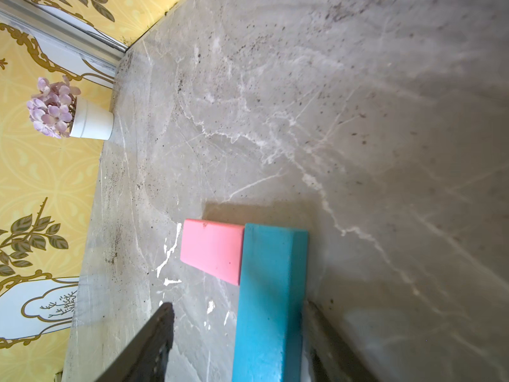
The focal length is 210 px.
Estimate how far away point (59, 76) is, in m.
0.428
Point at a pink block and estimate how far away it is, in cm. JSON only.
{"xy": [211, 250], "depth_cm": 12.6}
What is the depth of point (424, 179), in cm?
7.4
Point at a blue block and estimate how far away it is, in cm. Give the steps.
Pixel: (274, 252)
Opposite edges: (239, 302), (301, 306)
Size in the image = sqrt((301 - 239)**2 + (306 - 302)**2) = 62 px
True size ~ 2.9 cm
Depth = focal length * true size / size in the image = 210 * 2.9 / 62 = 9.8 cm
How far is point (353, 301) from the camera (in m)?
0.085
